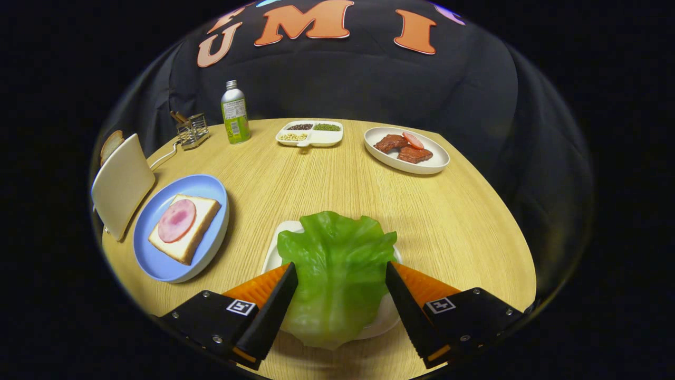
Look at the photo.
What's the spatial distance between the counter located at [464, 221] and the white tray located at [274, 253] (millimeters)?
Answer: 275 mm
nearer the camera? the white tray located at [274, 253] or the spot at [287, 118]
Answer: the white tray located at [274, 253]
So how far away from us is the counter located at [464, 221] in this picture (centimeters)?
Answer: 22.5 cm
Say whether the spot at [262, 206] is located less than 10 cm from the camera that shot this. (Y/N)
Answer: N
